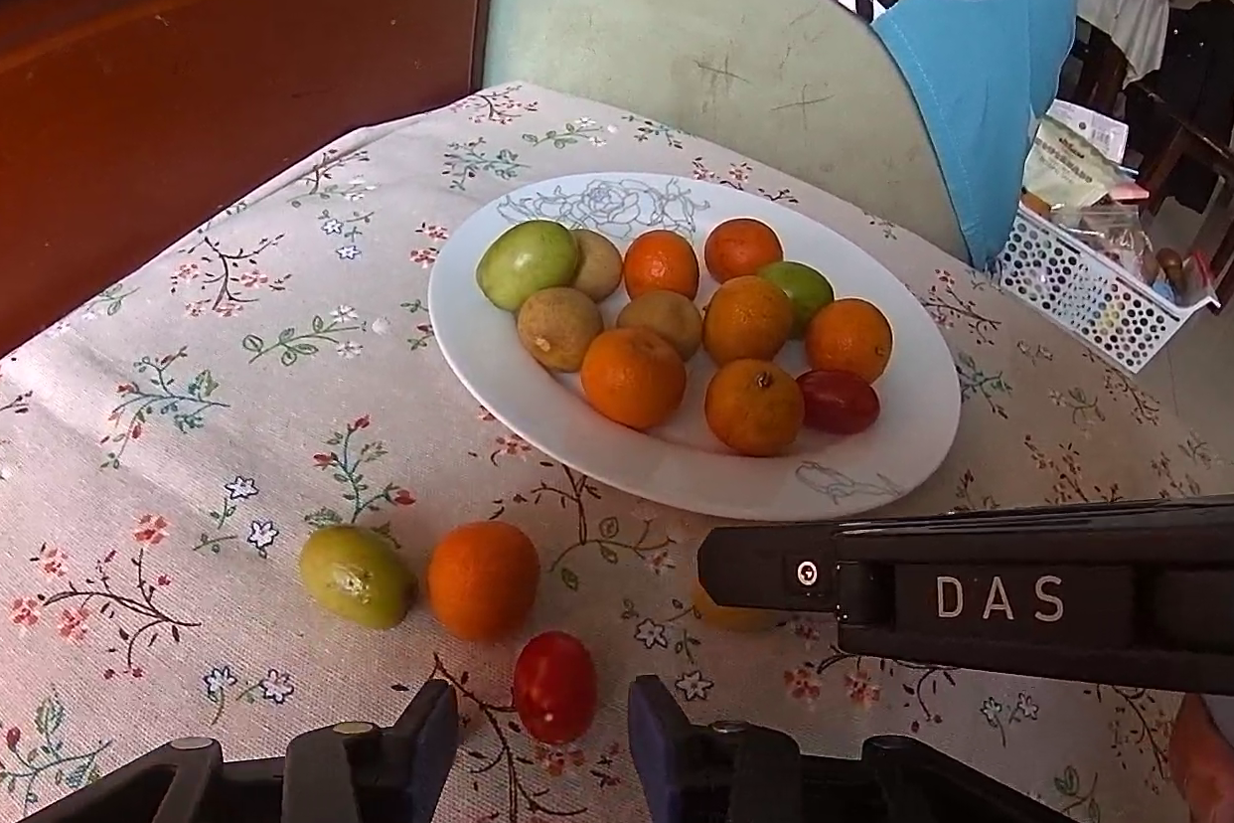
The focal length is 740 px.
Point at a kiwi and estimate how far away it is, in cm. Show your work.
Location: (555, 325)
Opposite edges: (537, 360), (578, 290)
Apparent size = sqrt((578 - 537)^2 + (360 - 290)^2) = 81 px
True size ≈ 2.7 cm
Depth = focal length * true size / apparent size = 740 * 2.7 / 81 = 24.7 cm
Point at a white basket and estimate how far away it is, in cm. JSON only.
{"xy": [1041, 267], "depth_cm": 98.4}
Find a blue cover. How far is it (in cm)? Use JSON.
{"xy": [981, 43], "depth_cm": 25.4}
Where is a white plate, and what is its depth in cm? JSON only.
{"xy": [677, 464], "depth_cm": 21.5}
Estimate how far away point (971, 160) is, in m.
0.296
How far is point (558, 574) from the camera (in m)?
0.203
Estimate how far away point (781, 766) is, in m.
0.089
